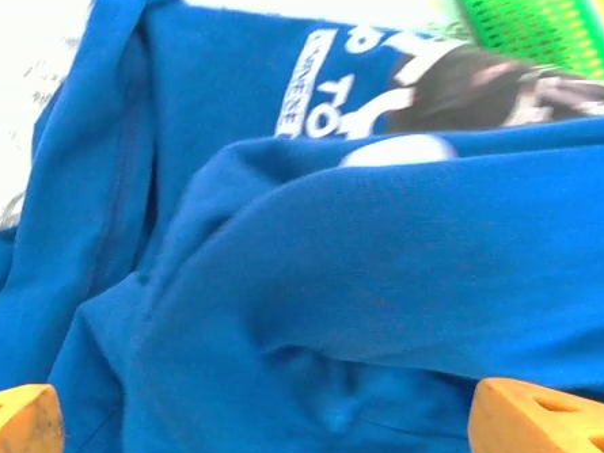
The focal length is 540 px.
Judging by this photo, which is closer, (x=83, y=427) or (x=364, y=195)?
(x=364, y=195)

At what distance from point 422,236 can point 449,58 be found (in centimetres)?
11.7

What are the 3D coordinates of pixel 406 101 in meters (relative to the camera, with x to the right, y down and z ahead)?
(0.040, -0.048, 0.209)

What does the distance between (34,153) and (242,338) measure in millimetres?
163

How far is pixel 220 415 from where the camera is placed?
4.96 inches

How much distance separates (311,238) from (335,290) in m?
0.013

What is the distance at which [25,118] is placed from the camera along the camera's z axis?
237 mm

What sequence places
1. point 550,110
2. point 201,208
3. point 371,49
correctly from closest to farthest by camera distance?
point 201,208 → point 550,110 → point 371,49

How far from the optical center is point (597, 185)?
117 mm

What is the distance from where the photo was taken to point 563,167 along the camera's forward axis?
11.7 cm

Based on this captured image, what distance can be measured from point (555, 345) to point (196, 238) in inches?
3.27

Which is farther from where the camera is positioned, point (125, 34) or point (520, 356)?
point (125, 34)

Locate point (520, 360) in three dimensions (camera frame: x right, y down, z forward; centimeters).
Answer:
(4.5, 2.8, 11.6)

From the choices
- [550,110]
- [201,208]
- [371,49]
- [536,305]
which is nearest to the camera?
[536,305]

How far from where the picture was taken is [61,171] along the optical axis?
219 mm

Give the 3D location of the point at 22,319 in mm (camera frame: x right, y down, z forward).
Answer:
(-107, 36, 197)

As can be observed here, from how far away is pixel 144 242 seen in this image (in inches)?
9.19

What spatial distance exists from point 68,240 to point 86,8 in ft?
0.436

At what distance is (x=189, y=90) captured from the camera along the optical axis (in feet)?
0.806

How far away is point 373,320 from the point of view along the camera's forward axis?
119mm

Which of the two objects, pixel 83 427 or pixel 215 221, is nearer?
pixel 215 221

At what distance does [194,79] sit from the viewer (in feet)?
0.810

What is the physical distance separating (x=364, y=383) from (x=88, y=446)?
10.6cm
